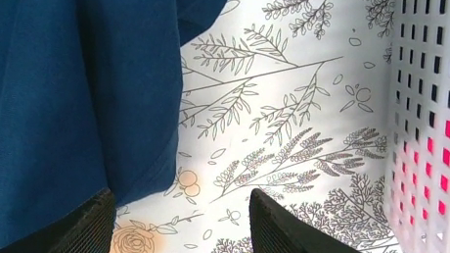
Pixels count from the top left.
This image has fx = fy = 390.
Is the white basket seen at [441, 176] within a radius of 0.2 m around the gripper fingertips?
Yes
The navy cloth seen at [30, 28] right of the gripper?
No
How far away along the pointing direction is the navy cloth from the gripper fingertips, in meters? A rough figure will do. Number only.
0.04
